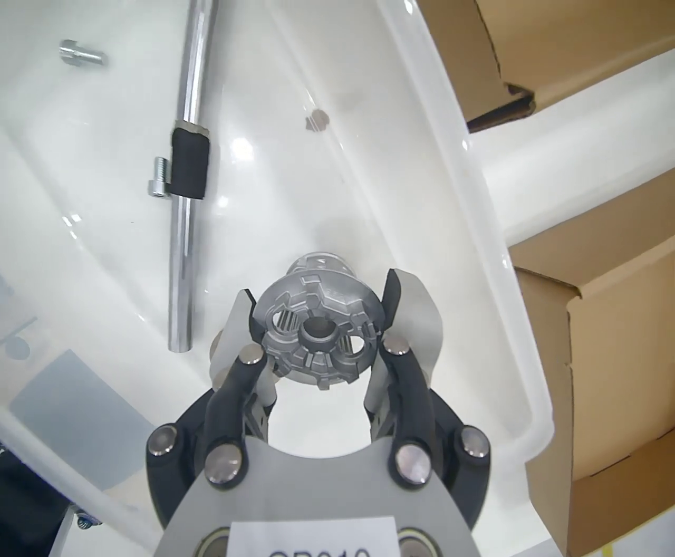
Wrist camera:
Q: In terms of distance from the camera, does the round cast-metal hub at (x=318, y=338) exceed the spot at pixel (x=85, y=467)? Yes or no?
A: no
Q: Guess how far the long chrome rod at (x=183, y=238) is from the lens. (Unit: inches) Just the number.
A: 6.1
Q: How much distance separates the camera from the spot at pixel (x=238, y=349) in inches? Just the number.
A: 3.7
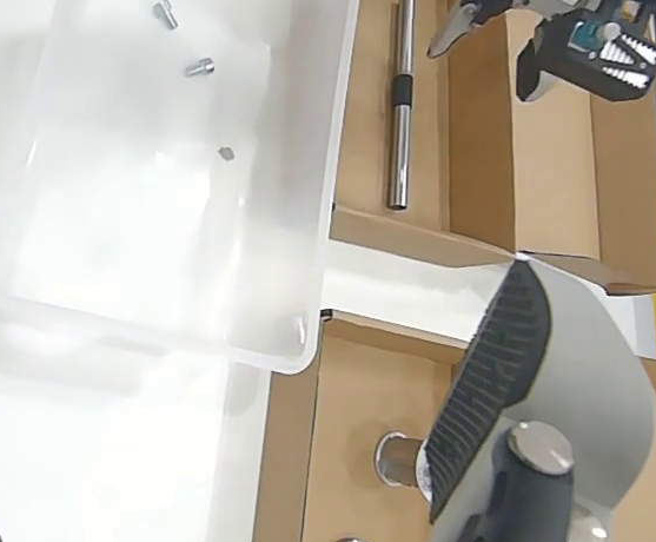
Q: In terms of distance from the camera, does the spot at pixel (x=386, y=28) exceed the spot at pixel (x=304, y=292)? Yes or no?
A: yes
Q: Guess how far the spot at pixel (x=416, y=344) is from the lens. (Unit: inches) Just the number.
A: 17.4
Q: How much distance separates the camera from the spot at pixel (x=349, y=0) in inches? Just the number.
A: 15.3
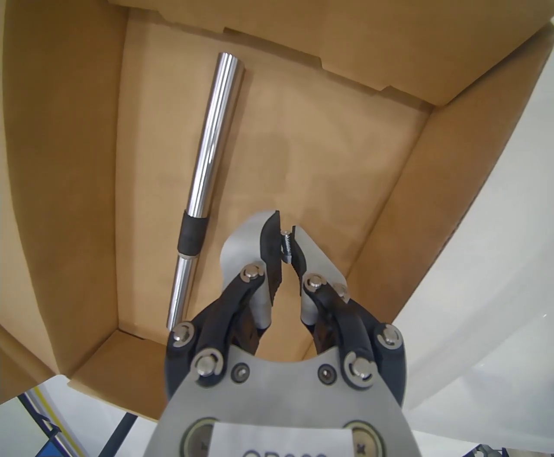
Q: In terms of distance from the camera, does the small threaded screw at (x=287, y=247) exceed the spot at pixel (x=154, y=326)? Yes or no?
A: no
Q: Guess how far the spot at pixel (x=439, y=65) is from the lens. (Unit: inches) Just the number.
A: 3.7
Q: How much distance separates the camera from the spot at pixel (x=123, y=320) in inches? Just the number.
A: 8.3
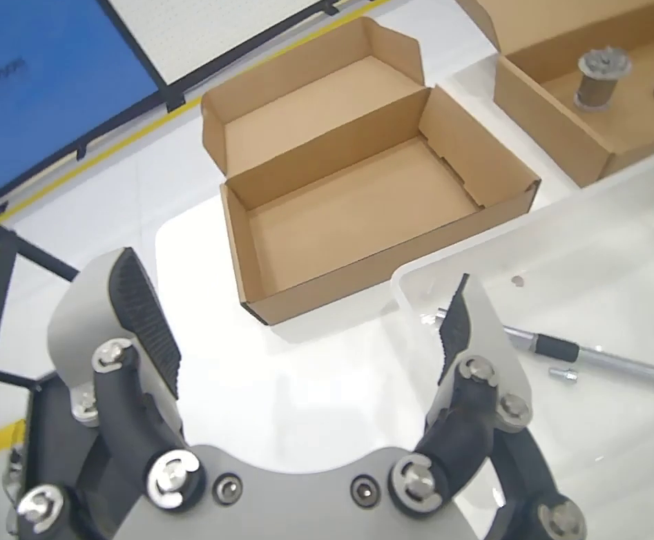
Q: In terms of distance from the camera, does the spot at pixel (x=501, y=265) exceed the spot at pixel (x=218, y=135)? Yes or no?
A: no
Q: Guess how far the spot at pixel (x=259, y=97) is from the lens. (Unit: inches) Just the number.
A: 22.7
Q: How much distance separates the camera from the spot at pixel (x=469, y=292) in inches? Just the number.
A: 4.5
